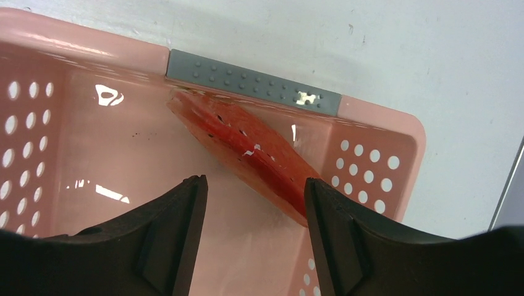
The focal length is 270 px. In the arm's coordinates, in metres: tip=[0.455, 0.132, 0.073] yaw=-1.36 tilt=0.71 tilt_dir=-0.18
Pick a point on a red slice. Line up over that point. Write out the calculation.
Red slice: pixel (251, 149)
Going straight down, the gripper lands at: (251, 176)
Error right in the picture ≈ -0.001 m
Error up in the picture ≈ 0.016 m
Picture right, in the arm's axes = (cos(yaw), sin(yaw)) = (cos(-1.36), sin(-1.36)) = (0.209, -0.978)
Picture up, in the arm's axes = (-sin(yaw), cos(yaw)) = (0.978, 0.209)
Move = error right × picture right + error up × picture up = -0.001 × (0.209, -0.978) + 0.016 × (0.978, 0.209) = (0.015, 0.004) m
Goal = tip + move = (0.455, 0.132) + (0.015, 0.004) = (0.470, 0.136) m
Length of the move = √(0.015² + 0.004²) = 0.016 m
Lined up to begin with (within 0.02 m)? 0.016 < 0.02, so yes
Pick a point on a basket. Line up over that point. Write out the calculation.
Basket: pixel (99, 148)
Going straight down, the gripper lands at: (251, 176)
Error right in the picture ≈ -0.088 m
Error up in the picture ≈ 0.012 m
Picture right, in the arm's axes = (cos(yaw), sin(yaw)) = (cos(-1.36), sin(-1.36)) = (0.209, -0.978)
Picture up, in the arm's axes = (-sin(yaw), cos(yaw)) = (0.978, 0.209)
Move = error right × picture right + error up × picture up = -0.088 × (0.209, -0.978) + 0.012 × (0.978, 0.209) = (-0.007, 0.089) m
Goal = tip + move = (0.455, 0.132) + (-0.007, 0.089) = (0.448, 0.221) m
Length of the move = √((-0.007)² + 0.089²) = 0.089 m
Lined up to begin with (within 0.02 m)? 0.089 ≥ 0.02, so no
